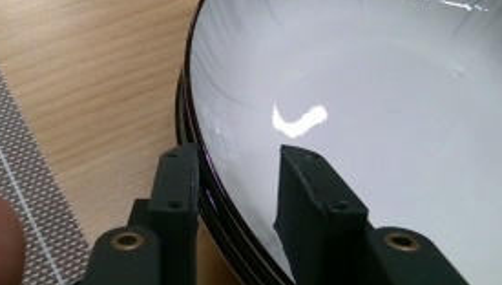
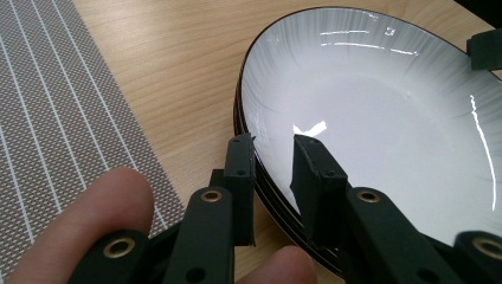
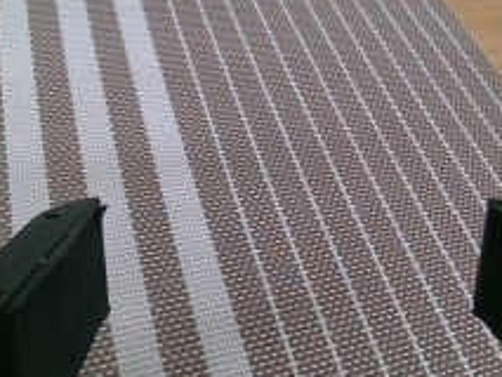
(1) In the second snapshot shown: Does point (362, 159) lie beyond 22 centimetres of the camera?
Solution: No
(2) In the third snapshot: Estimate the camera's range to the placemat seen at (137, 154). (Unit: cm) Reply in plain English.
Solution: Approximately 17.1 centimetres.
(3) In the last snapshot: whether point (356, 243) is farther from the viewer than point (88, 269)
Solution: Yes
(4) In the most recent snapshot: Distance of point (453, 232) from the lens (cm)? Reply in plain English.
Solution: Somewhere near 17.7 centimetres.
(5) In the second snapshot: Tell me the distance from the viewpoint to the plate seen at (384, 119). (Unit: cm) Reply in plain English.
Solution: The depth is 17.7 centimetres.
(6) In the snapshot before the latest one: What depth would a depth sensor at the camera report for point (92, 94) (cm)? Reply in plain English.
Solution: Close to 16.0 centimetres.
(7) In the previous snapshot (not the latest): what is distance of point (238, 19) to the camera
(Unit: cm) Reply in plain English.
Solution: 23.5 centimetres or so.
